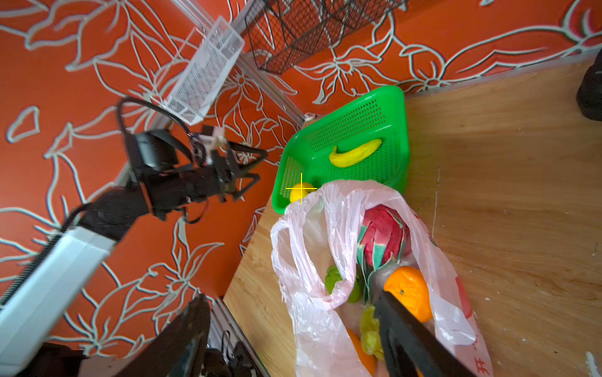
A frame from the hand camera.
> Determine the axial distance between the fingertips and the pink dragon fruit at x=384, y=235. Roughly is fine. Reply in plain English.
For the fingertips to be even with the pink dragon fruit at x=384, y=235, the arm must advance 22 cm.
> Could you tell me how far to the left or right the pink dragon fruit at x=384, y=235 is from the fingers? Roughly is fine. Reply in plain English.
The lateral move that lines the hand up with the pink dragon fruit at x=384, y=235 is 16 cm right.
